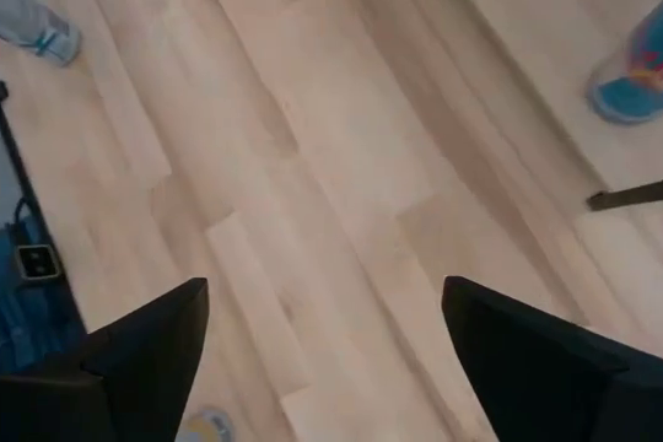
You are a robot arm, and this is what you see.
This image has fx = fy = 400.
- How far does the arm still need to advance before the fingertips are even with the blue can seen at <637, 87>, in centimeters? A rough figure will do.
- Something like 14 cm.
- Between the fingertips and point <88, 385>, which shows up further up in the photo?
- The fingertips are further up in the photo.
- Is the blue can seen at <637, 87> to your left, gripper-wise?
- no
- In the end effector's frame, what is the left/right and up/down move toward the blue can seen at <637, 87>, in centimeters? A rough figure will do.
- You'd move 19 cm right and 5 cm up.
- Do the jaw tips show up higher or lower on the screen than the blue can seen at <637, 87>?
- In the photo, the jaw tips appear lower than the blue can seen at <637, 87>.
